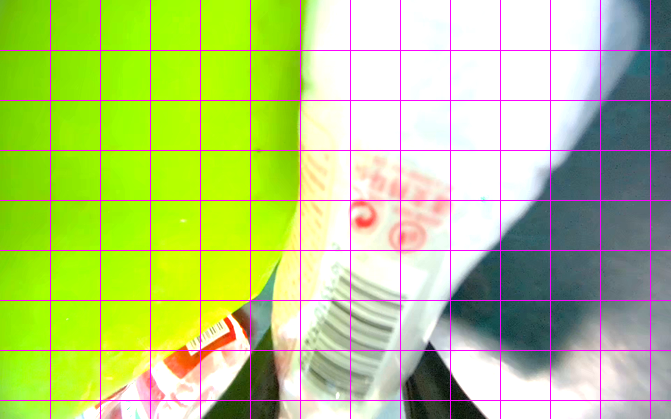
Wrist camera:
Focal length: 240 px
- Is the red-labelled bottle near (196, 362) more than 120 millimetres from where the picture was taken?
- yes
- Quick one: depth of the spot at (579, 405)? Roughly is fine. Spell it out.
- seventy-five millimetres
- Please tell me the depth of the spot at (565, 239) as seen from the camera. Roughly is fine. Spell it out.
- seventy-two millimetres
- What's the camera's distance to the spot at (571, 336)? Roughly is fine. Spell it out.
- seventy-four millimetres
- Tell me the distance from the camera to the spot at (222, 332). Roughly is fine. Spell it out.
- one hundred sixty-eight millimetres
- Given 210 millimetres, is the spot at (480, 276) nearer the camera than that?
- yes
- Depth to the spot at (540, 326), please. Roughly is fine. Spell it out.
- seventy-eight millimetres
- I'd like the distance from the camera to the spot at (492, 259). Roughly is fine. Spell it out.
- eighty-three millimetres
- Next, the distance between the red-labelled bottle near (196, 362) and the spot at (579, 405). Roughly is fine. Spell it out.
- one hundred eighty-six millimetres
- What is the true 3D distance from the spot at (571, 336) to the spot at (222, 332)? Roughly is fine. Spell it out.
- one hundred eighty-nine millimetres
